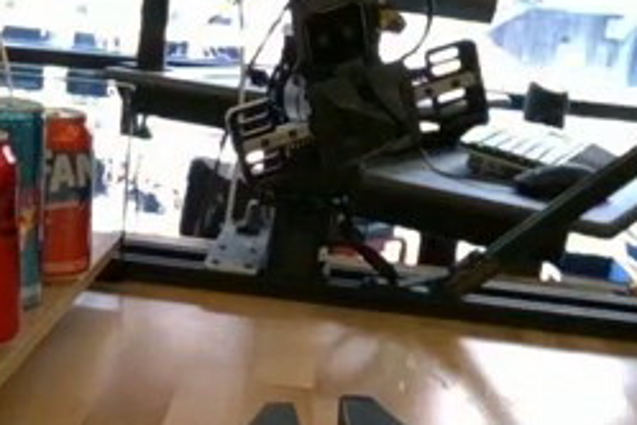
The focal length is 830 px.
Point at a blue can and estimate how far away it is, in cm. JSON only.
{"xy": [6, 113], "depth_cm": 49.3}
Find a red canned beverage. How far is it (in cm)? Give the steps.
Pixel: (70, 144)
Edge pixels: (67, 111), (67, 277)
Apparent size = 277 - 111 = 166 px
Real size ≈ 11.9 cm
Distance = focal length * real size / apparent size = 830 * 11.9 / 166 = 59.5 cm
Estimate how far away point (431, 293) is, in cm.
75.0
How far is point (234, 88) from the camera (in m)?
1.149
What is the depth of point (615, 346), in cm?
72.1
